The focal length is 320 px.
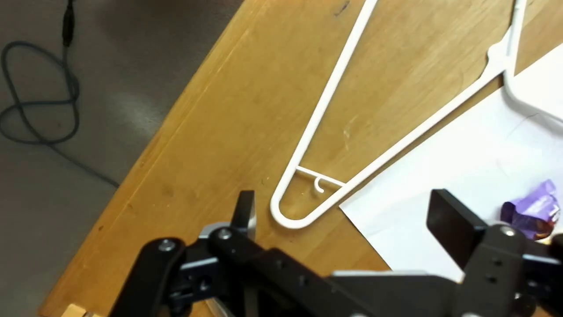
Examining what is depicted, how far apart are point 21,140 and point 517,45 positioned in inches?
50.46

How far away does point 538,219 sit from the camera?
283mm

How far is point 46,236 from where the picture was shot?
1.154m

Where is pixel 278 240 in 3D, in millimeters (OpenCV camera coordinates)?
(-5, 79, 319)

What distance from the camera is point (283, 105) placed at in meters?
0.274

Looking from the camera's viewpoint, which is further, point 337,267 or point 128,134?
point 128,134

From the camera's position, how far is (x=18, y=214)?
44.06 inches

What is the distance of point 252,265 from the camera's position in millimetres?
91

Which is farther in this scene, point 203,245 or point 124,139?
point 124,139

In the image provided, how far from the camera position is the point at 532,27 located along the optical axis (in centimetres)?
26.1

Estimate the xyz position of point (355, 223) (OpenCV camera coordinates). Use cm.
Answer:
(7.1, 6.2, 31.7)

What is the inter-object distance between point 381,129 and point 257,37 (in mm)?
131

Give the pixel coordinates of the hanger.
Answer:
(323, 103)

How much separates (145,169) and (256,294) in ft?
0.746

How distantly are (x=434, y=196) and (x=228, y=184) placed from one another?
7.38 inches

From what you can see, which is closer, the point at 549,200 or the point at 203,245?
the point at 203,245

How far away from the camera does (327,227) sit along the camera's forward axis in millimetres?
317

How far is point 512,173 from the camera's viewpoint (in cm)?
30.3
